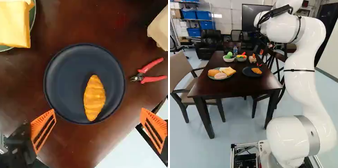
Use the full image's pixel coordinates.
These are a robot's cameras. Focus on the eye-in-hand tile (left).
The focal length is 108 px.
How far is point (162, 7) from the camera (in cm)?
34.2
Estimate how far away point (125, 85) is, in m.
0.36
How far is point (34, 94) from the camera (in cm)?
36.0
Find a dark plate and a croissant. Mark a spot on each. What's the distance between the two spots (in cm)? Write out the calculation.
Dark plate: pixel (59, 81), depth ≈ 35.6 cm
Croissant: pixel (94, 98), depth ≈ 32.2 cm
Gap in the image plane ≈ 12.7 cm
Depth gap = 35.6 − 32.2 = 3.4 cm
Distance = √(gap in the image plane² + depth gap²) = √(12.7² + 3.4²) = 13.1 cm
